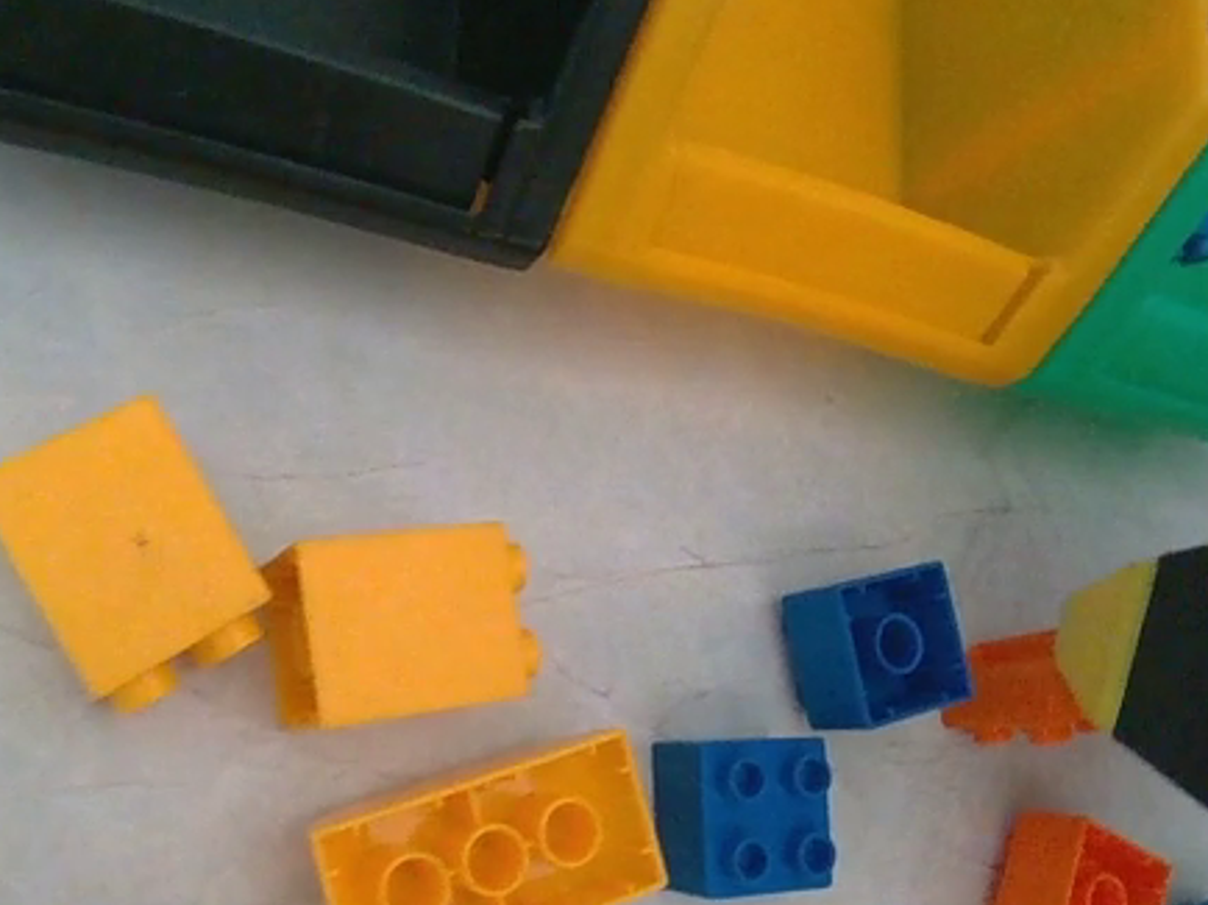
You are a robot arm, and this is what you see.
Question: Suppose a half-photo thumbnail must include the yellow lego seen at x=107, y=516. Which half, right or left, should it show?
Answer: Left.

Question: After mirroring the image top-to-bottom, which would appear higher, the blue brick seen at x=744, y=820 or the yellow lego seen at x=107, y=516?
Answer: The blue brick.

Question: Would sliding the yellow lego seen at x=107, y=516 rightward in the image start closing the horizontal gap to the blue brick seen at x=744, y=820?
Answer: Yes.

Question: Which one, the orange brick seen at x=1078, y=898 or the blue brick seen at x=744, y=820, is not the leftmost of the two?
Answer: The orange brick.

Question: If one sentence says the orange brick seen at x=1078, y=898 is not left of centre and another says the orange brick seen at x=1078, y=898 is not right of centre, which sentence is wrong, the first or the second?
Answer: The second.

